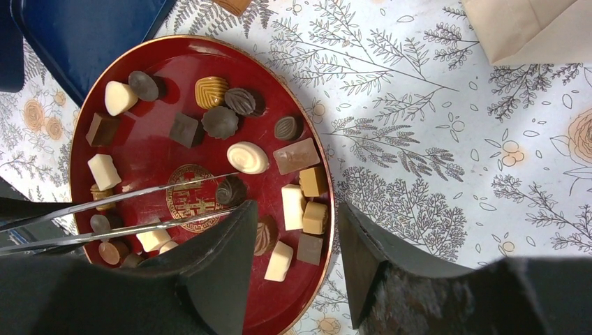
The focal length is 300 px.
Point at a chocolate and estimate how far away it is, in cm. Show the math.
Pixel: (248, 157)
Edges: (228, 148), (267, 168)
Span in the image = √((267 − 228)² + (168 − 148)²) = 44 px
True span ≈ 3.9 cm
Distance from the camera = focal length × true span / span in the image = 300 × 3.9 / 44 = 26.6 cm
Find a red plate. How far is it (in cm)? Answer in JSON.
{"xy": [174, 62], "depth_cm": 29.1}
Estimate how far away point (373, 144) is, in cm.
24.0
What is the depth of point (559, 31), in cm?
16.0
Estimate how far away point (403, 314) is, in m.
0.058
